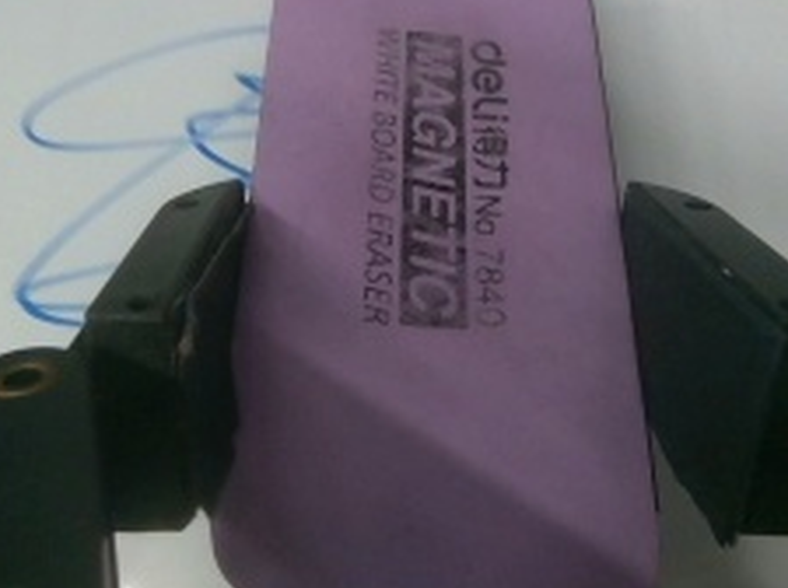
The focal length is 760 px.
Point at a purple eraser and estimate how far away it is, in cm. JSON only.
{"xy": [436, 495], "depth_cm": 8.3}
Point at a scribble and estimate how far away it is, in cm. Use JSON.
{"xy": [215, 124], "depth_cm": 16.6}
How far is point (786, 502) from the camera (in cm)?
7.2
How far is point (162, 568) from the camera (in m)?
0.12
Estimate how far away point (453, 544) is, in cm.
8.1
